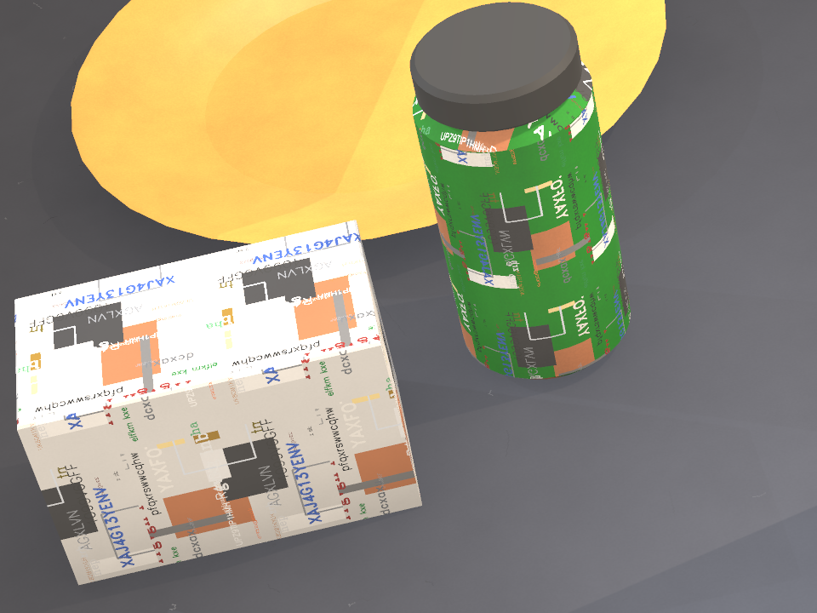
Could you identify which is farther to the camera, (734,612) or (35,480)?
(35,480)

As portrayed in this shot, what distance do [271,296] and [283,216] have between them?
0.141 metres

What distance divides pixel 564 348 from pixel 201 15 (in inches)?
11.70

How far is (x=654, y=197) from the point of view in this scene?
3.113 feet

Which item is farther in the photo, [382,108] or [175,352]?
[382,108]

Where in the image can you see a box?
(212,403)

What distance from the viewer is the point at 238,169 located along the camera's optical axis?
1.005 meters

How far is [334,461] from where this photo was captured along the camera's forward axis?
32.53 inches

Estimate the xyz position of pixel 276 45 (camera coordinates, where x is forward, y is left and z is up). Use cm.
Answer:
(106.9, 5.7, 11.3)

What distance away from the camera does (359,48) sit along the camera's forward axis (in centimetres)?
105.5

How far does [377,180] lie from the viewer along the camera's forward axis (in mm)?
982

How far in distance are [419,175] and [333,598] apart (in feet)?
0.721

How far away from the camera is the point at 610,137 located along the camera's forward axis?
982mm

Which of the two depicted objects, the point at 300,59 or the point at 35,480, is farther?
the point at 300,59

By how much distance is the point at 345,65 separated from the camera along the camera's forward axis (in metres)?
1.047

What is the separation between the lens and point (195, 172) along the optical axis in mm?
1001

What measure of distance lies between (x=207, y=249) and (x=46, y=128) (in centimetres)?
12.6

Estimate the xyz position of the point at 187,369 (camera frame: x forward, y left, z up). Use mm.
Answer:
(804, 72, -21)
